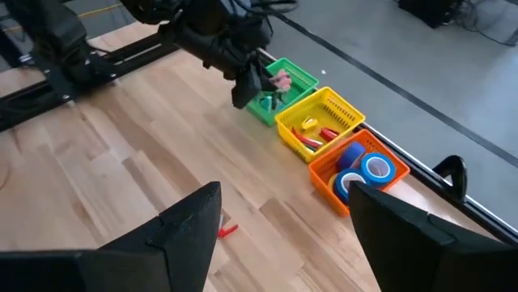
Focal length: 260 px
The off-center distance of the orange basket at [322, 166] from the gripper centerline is 9.7 centimetres right.
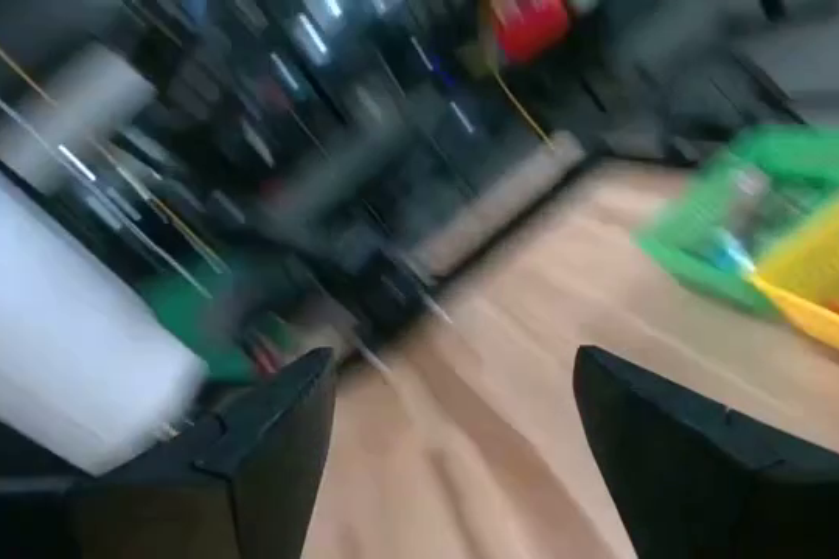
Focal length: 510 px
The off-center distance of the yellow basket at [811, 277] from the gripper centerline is 25.2 centimetres right.
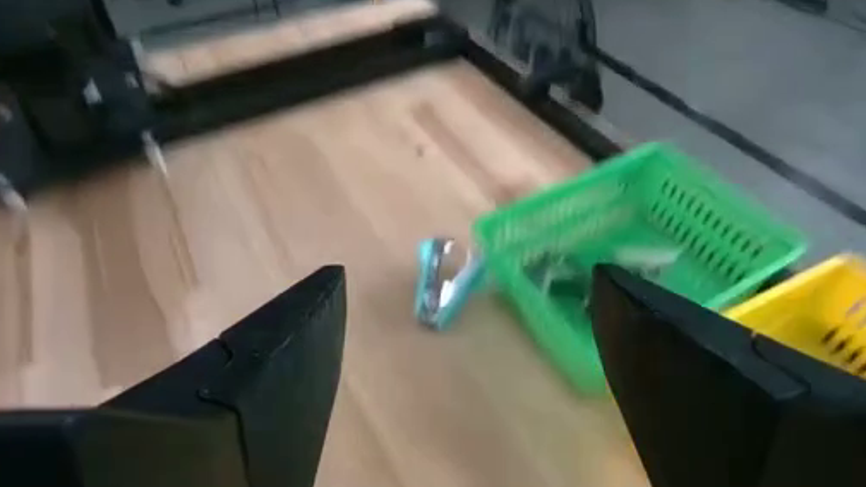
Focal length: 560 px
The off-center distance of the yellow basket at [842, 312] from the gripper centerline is 21.8 centimetres right.
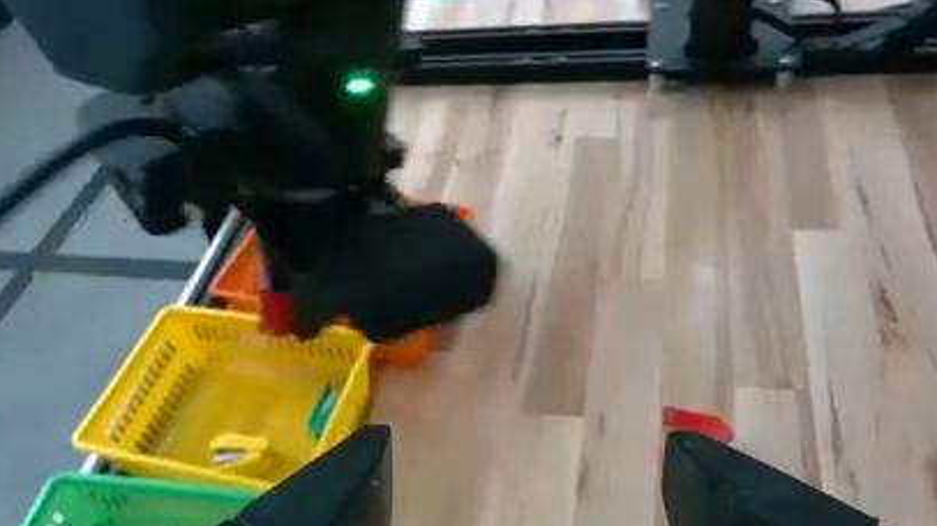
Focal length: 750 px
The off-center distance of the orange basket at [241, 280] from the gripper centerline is 16.5 centimetres left.
